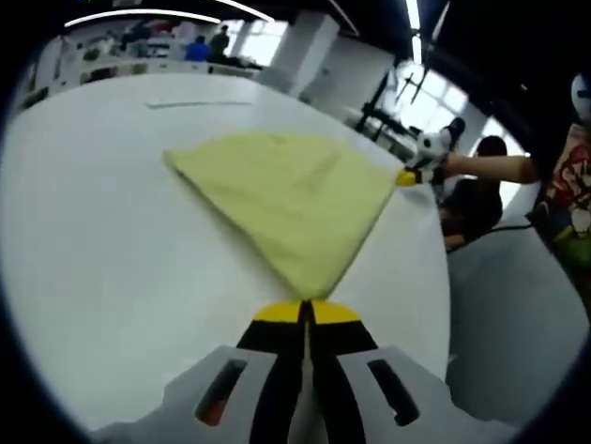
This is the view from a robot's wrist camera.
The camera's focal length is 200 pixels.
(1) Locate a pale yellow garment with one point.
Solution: column 288, row 198
